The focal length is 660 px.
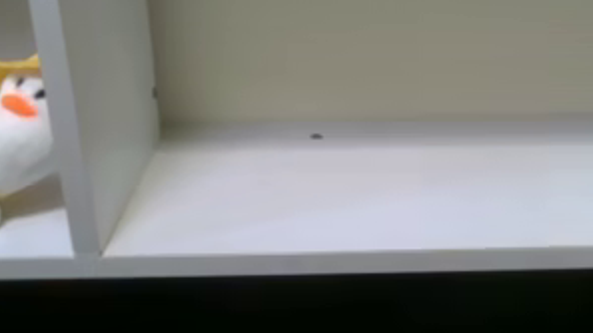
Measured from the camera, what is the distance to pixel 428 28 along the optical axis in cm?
45.5

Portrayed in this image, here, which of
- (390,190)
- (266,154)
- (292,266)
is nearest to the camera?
(292,266)

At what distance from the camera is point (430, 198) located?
36.3 cm

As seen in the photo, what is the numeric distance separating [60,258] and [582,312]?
0.317m

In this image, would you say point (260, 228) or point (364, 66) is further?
point (364, 66)

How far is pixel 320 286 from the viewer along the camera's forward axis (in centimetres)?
44.7

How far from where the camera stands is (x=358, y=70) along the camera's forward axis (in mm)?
466

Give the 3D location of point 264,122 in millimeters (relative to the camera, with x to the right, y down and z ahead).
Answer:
(-23, -31, 479)

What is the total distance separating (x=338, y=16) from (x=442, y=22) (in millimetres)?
70

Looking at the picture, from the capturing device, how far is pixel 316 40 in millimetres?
456

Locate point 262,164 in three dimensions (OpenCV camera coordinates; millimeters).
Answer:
(-21, -1, 412)

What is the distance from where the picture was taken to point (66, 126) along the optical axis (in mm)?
291

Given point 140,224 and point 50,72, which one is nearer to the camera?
point 50,72

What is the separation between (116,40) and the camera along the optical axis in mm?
358

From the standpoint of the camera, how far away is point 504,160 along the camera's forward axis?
16.22 inches

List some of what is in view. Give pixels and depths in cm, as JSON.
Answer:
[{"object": "shelf", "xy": [556, 184], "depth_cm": 37.7}]

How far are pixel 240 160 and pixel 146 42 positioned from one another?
99 mm

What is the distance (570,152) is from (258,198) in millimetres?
205
